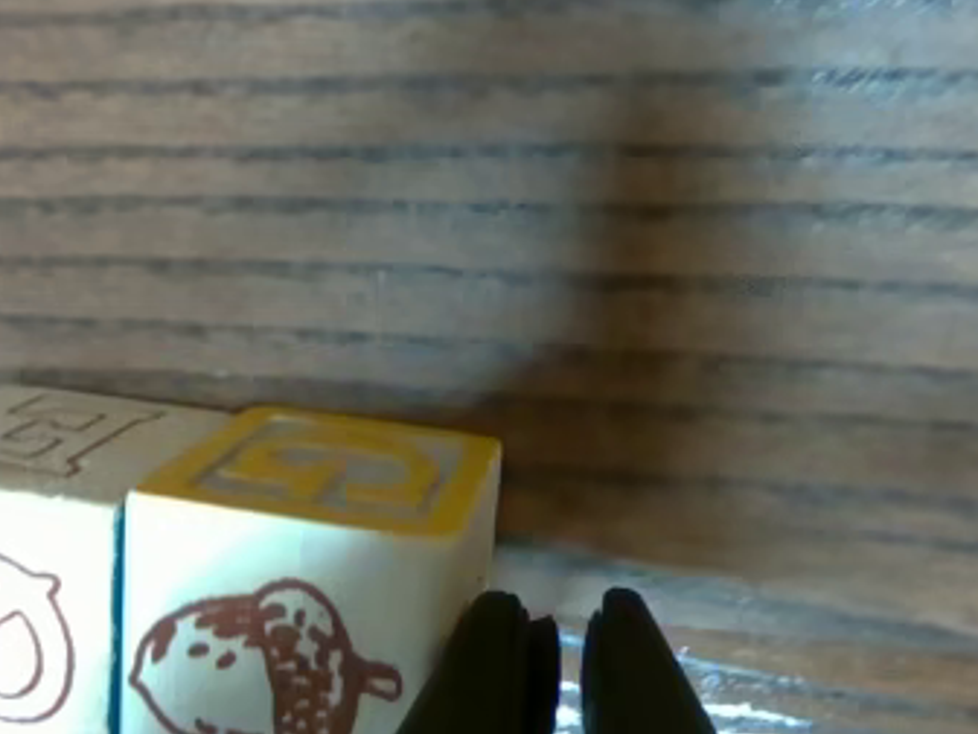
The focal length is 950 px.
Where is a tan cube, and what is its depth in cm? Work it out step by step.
Position in the image: (309, 531)
Opposite edges: (124, 600), (444, 641)
Span in the image = √((444 - 124)² + (641 - 600)²) = 323 px
Physical span ≈ 2.9 cm
Depth = focal length · physical span / span in the image = 950 · 2.9 / 323 = 8.5 cm
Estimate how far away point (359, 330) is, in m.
0.108
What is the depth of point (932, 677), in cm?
10.7
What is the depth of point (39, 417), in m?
0.102
